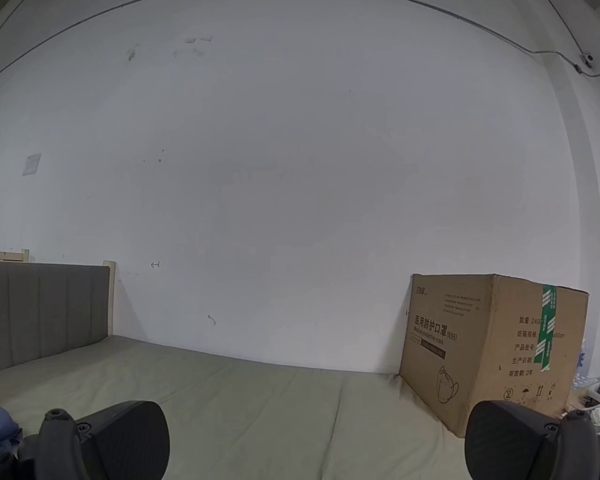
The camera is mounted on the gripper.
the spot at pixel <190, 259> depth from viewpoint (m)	1.22
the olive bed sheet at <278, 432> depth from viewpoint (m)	0.57
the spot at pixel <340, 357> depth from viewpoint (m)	1.15
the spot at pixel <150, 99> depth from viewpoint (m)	1.35
